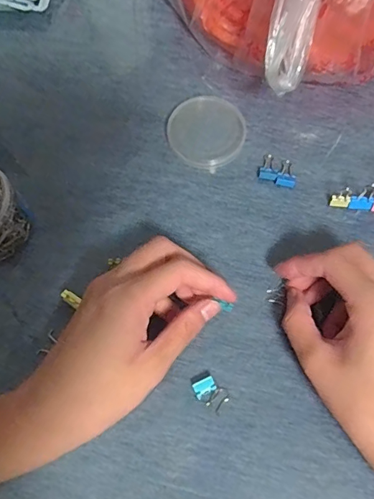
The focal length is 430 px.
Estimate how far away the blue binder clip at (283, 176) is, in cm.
37.1
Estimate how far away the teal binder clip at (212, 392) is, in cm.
30.7
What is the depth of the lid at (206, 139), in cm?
38.4
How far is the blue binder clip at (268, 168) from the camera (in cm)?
37.3
